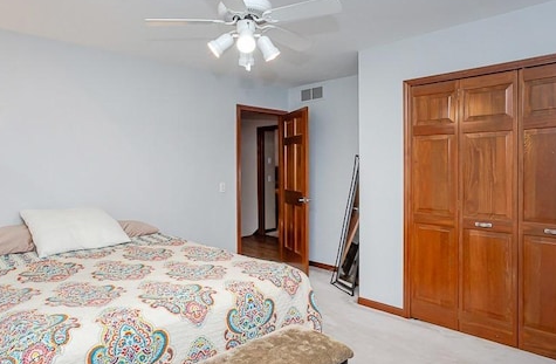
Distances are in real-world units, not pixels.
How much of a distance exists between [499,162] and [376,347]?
1.60 meters

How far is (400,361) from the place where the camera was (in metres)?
2.70

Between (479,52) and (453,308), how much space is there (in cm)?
197

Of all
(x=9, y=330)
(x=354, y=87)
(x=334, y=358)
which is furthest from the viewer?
(x=354, y=87)

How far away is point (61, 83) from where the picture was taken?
3.32 m

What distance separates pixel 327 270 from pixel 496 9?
10.9 ft

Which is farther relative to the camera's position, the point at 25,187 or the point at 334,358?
the point at 25,187

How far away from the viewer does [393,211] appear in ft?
11.8

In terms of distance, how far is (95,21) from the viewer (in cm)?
289

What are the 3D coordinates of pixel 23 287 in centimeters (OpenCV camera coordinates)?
(-131, 55, 200)

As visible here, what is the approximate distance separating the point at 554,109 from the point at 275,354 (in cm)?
239

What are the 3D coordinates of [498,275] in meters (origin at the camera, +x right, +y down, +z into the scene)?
(1.59, 0.68, 2.95)

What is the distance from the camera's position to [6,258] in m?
2.66

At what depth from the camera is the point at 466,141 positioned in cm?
310

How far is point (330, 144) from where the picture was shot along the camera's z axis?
5.04m

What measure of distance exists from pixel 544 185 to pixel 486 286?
829 millimetres

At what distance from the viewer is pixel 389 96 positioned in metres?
3.60

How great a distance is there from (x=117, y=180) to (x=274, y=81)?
7.43 ft

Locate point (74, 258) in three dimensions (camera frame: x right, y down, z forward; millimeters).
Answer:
(-1382, 516, 2640)

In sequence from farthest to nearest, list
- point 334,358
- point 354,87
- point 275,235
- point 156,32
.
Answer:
point 275,235 → point 354,87 → point 156,32 → point 334,358

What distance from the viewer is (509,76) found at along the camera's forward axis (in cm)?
288
